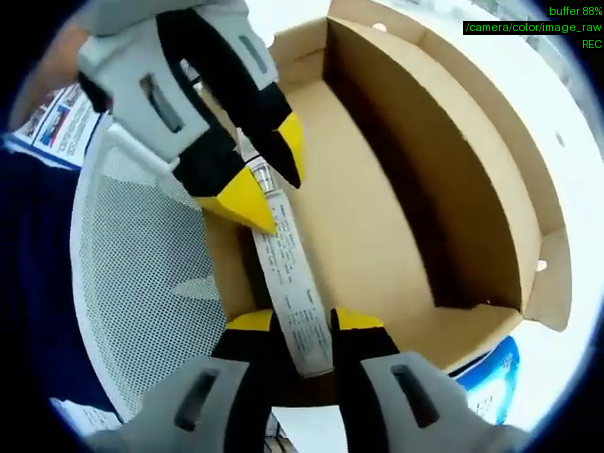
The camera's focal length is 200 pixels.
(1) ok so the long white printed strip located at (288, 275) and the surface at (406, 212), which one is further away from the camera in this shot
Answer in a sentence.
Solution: Between the long white printed strip located at (288, 275) and the surface at (406, 212), the object deeper in the scene is the surface at (406, 212).
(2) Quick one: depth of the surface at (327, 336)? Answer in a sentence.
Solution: The distance between the lens and the surface at (327, 336) is 4 inches.
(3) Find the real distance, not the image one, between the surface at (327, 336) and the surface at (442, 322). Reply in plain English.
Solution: Straight-line distance, the surface at (327, 336) to the surface at (442, 322): 3 inches.
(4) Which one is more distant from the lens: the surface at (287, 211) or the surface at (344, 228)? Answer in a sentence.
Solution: Of the two, the surface at (287, 211) and the surface at (344, 228), the farther is the surface at (344, 228).
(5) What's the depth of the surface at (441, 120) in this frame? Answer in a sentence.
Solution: The surface at (441, 120) appears at a camera distance of 3 inches.
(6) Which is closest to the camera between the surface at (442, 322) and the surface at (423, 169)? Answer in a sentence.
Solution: Between the surface at (442, 322) and the surface at (423, 169), the one more in the foreground is the surface at (442, 322).
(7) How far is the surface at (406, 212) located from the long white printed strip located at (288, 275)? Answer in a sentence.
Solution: distance from the surface at (406, 212) to the long white printed strip located at (288, 275) is roughly 4 inches
